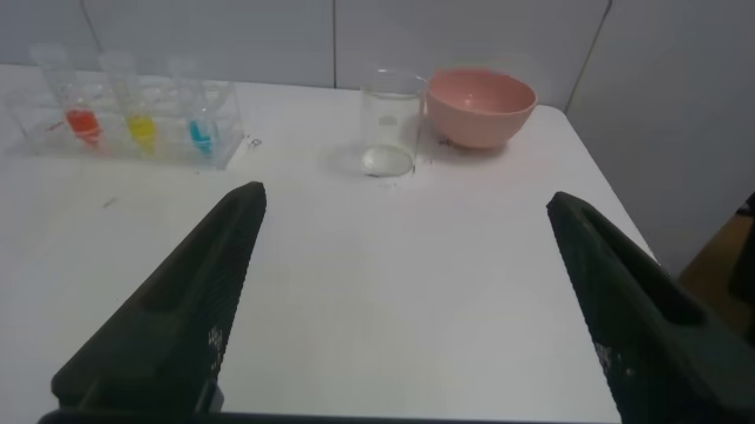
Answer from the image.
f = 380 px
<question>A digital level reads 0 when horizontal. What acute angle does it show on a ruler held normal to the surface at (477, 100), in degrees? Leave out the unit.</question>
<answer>36</answer>
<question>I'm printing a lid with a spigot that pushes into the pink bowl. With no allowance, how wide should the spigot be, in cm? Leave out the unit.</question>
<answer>14.1</answer>
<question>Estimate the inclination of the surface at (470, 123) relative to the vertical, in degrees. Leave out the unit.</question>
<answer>19</answer>
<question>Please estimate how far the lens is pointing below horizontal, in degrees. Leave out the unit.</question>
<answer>42</answer>
